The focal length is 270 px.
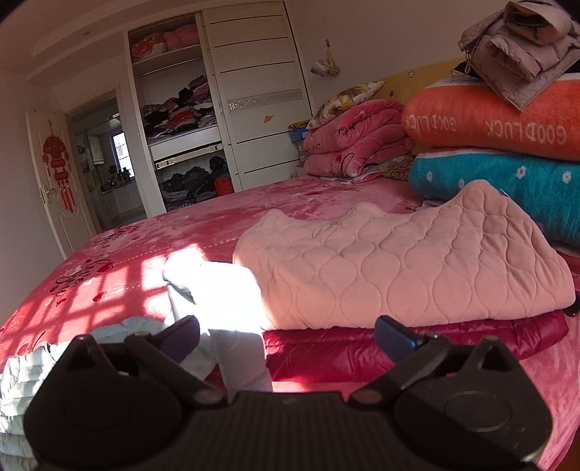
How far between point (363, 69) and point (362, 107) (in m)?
0.666

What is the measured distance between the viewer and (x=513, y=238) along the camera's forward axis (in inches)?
9.62

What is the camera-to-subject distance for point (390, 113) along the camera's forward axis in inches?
39.77

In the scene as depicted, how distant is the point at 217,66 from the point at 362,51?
1267 millimetres

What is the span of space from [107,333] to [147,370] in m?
0.400

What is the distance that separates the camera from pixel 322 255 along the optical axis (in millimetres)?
302

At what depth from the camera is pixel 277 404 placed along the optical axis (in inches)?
2.09

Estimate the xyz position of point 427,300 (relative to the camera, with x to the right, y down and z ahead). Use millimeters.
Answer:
(125, 43, 223)

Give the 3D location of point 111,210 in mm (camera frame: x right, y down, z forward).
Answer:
(-3588, -860, 4533)

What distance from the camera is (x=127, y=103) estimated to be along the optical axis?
6.144ft

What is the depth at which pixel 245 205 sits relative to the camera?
1.042 meters

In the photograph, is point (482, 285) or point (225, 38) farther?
point (225, 38)

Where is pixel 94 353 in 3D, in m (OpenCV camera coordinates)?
(-0.060, 0.031, 0.062)

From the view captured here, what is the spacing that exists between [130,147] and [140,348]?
2.682 m

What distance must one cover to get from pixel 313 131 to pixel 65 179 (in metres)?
2.318

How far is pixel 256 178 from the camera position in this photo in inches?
90.76

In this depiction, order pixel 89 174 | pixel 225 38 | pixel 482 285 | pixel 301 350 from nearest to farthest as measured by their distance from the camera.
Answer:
pixel 482 285
pixel 301 350
pixel 225 38
pixel 89 174

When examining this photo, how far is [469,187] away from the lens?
1.148 feet

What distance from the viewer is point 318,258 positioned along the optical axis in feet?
0.973

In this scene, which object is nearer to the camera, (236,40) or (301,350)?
(301,350)

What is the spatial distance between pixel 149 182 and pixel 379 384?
2.459 m

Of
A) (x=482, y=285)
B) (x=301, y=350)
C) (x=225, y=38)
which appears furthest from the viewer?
(x=225, y=38)

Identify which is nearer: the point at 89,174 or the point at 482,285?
the point at 482,285
